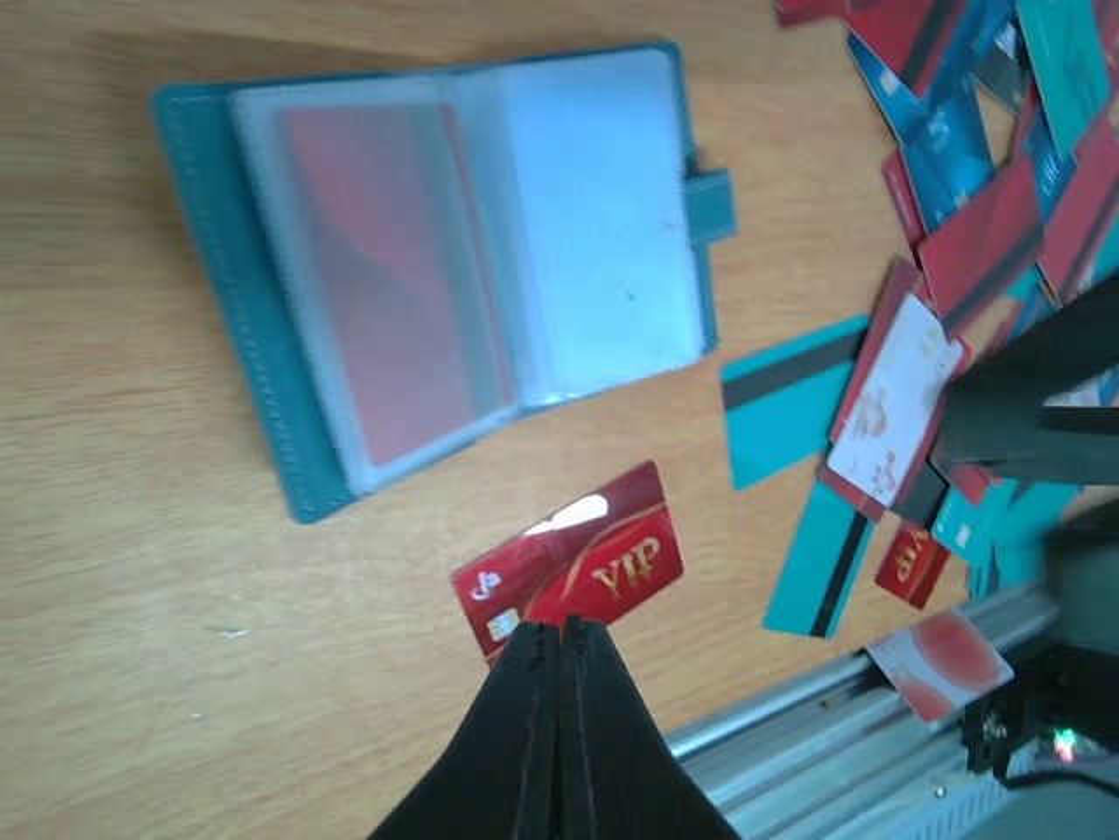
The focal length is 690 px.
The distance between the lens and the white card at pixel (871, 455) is 0.31 m.
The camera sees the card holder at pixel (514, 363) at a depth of 0.21 m.
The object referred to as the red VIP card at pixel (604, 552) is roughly 0.08 m long.
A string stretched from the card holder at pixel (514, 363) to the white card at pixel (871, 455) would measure 0.19 m.
